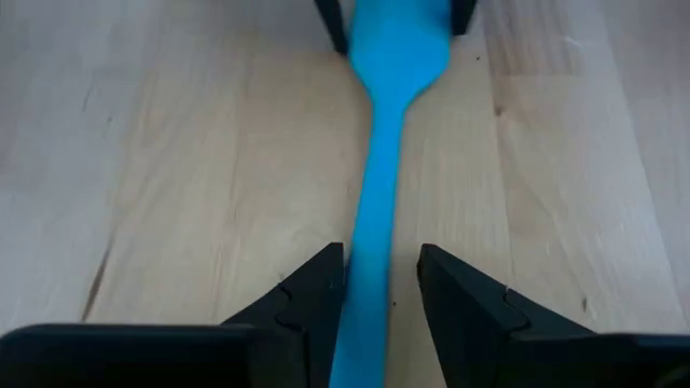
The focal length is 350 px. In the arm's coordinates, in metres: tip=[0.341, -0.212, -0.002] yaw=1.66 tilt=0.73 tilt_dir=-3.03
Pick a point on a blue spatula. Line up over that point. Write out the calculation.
Blue spatula: at (401, 27)
Going straight down, the gripper lands at: (380, 258)
Offset right in the picture ≈ 0.011 m
Offset up in the picture ≈ 0.089 m
Picture right, in the arm's axes = (cos(yaw), sin(yaw)) = (cos(1.66), sin(1.66)) = (-0.089, 0.996)
Picture up, in the arm's axes = (-sin(yaw), cos(yaw)) = (-0.996, -0.089)
Move = offset right × picture right + offset up × picture up = 0.011 × (-0.089, 0.996) + 0.089 × (-0.996, -0.089) = (-0.090, 0.003) m
New position = tip + move = (0.341, -0.212) + (-0.090, 0.003) = (0.251, -0.209) m
Length of the move = √((-0.090)² + 0.003²) = 0.090 m
Lined up to begin with (within 0.02 m)? 0.090 ≥ 0.02, so no
